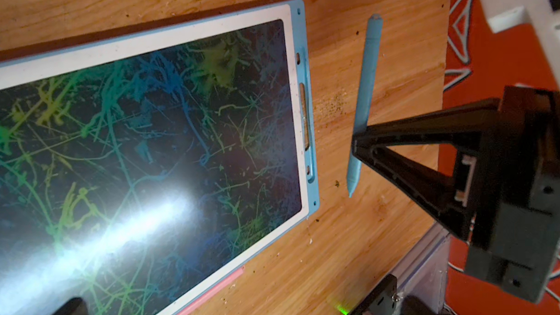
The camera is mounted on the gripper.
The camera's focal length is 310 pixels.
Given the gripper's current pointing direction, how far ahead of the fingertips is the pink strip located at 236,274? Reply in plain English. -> The remaining forward travel before the fingers are even with the pink strip located at 236,274 is 5.0 inches.
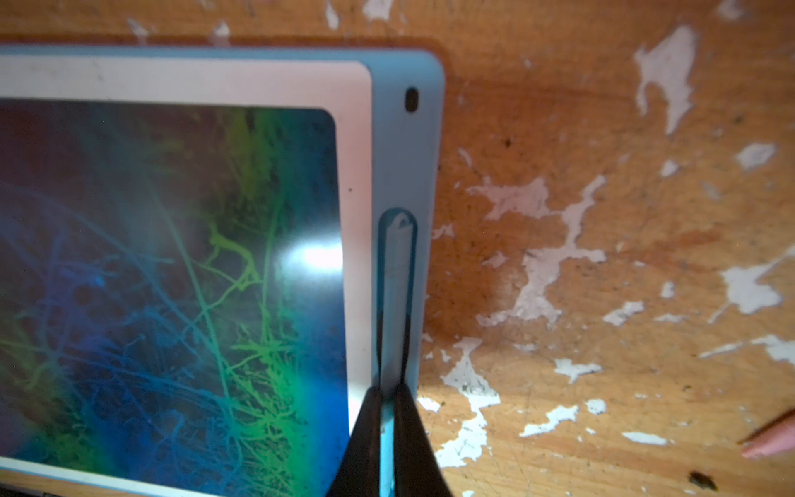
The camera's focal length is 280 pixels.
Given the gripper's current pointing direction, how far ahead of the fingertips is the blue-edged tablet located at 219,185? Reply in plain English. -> The remaining forward travel before the fingers are even with the blue-edged tablet located at 219,185 is 0.3 inches.
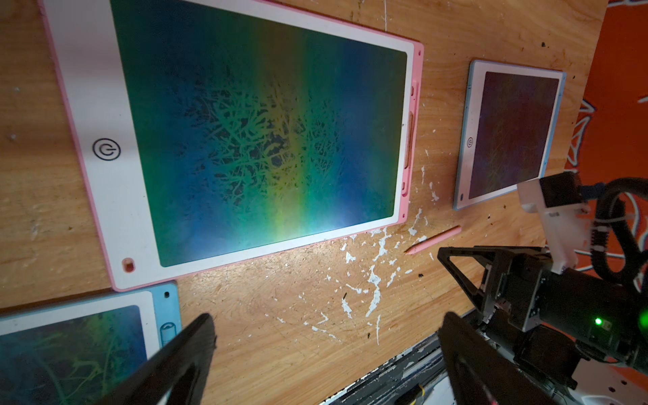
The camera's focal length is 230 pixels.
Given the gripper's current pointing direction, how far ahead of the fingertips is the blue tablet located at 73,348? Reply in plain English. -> The remaining forward travel before the fingers are even with the blue tablet located at 73,348 is 1.3 inches.
